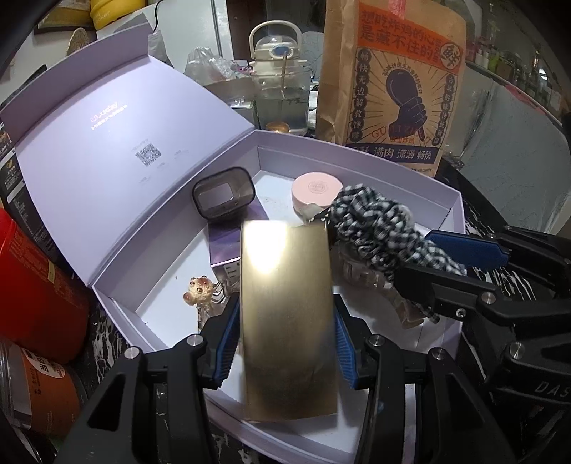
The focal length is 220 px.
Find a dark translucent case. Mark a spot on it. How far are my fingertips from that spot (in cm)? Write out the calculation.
Where the fingertips would meet: pixel (284, 298), depth ≈ 13.1 cm
Dark translucent case: pixel (222, 196), depth ≈ 15.0 cm
Ahead = object depth - fingertip depth = 15.0 - 13.1 = 1.9 cm
Right of the fingertips ≈ -4.4 cm
Down from the fingertips ≈ -6.7 cm
Straight-line distance = sqrt(ahead^2 + right^2 + down^2) = sqrt(1.9^2 + (-4.4)^2 + (-6.7)^2) = 8.2 cm
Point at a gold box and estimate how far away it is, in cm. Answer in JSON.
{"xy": [286, 356], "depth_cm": 8.2}
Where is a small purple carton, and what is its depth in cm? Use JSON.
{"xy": [225, 246], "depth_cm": 14.7}
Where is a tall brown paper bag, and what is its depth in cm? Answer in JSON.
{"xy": [393, 89], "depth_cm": 15.6}
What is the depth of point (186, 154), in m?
0.172
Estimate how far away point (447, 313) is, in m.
0.071
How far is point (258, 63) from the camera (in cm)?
29.2
